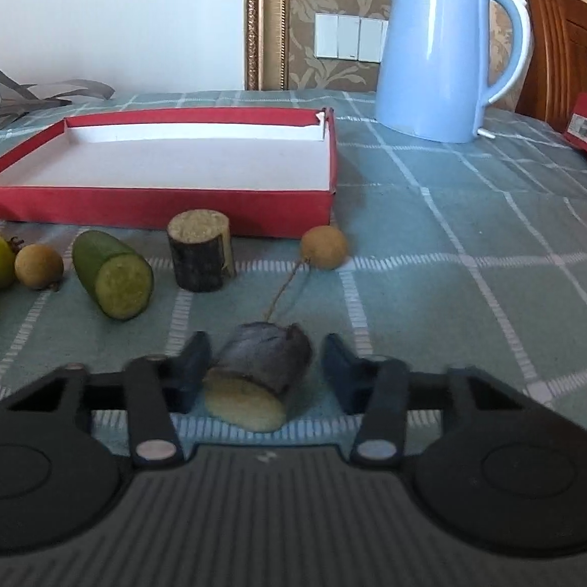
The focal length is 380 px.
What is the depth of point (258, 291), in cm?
20.6
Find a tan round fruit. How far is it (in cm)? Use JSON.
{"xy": [38, 264], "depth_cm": 19.2}
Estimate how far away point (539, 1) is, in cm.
53.8
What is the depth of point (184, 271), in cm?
19.7
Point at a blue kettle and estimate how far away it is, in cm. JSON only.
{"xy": [434, 91], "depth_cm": 40.5}
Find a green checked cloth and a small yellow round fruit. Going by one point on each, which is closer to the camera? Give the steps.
Green checked cloth: pixel (504, 255), depth ≈ 23.4 cm
Small yellow round fruit: pixel (324, 246), depth ≈ 21.0 cm
Depths: 21.0 < 23.4
Closer: small yellow round fruit
